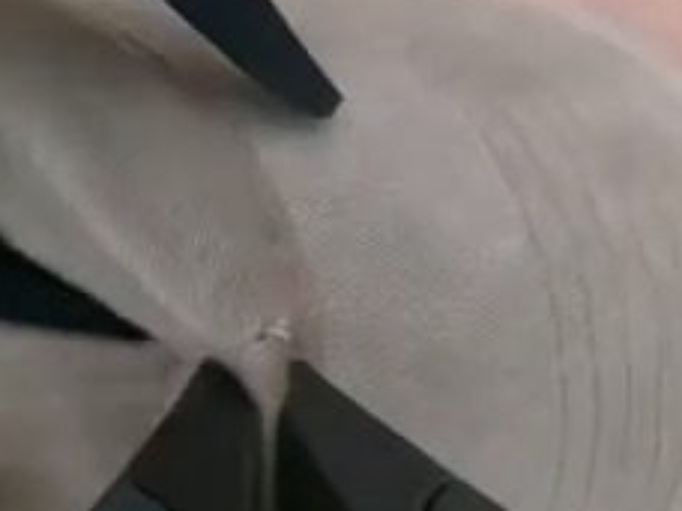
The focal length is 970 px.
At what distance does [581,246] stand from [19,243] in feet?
0.301

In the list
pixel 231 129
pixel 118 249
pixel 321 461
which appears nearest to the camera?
pixel 321 461

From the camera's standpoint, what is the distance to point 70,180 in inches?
4.95

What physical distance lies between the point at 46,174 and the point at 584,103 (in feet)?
0.313

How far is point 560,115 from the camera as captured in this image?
173mm

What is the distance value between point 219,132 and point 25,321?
41mm

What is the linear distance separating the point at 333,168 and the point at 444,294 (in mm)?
27

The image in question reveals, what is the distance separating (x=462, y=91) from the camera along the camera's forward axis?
171 mm

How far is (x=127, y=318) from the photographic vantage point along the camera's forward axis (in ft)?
0.437

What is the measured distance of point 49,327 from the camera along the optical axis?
0.132 meters

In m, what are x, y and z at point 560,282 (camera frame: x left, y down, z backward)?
(-0.035, 0.004, -0.166)

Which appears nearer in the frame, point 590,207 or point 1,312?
point 1,312

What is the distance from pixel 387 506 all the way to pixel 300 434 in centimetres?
1.5

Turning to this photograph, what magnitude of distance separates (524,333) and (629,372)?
19mm

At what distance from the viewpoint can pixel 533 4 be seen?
7.33 inches

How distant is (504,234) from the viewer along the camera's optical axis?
0.164m

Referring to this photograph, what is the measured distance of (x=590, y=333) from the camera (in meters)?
0.167

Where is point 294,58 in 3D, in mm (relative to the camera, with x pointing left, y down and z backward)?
(7, -28, -137)

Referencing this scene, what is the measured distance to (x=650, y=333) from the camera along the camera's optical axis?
170mm

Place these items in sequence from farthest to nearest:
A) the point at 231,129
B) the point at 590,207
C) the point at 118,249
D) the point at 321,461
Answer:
the point at 590,207 > the point at 231,129 > the point at 118,249 > the point at 321,461

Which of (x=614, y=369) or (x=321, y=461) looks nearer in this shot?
(x=321, y=461)

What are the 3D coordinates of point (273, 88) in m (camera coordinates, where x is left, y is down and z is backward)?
(0.010, -0.024, -0.141)

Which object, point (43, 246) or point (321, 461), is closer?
point (321, 461)
